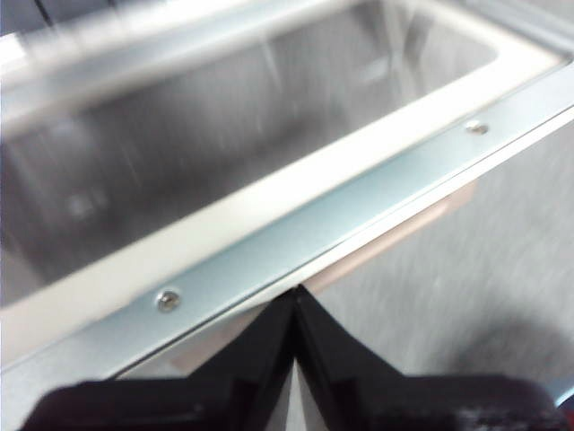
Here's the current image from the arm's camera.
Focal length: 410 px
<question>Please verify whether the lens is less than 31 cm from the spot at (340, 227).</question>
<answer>Yes</answer>
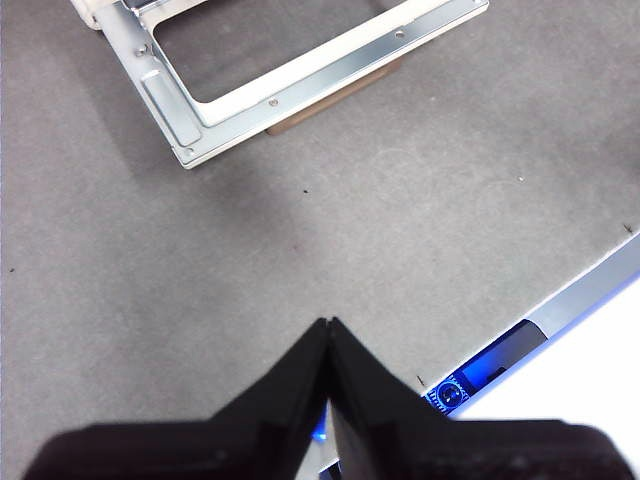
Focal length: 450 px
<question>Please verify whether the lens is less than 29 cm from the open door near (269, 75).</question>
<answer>No</answer>
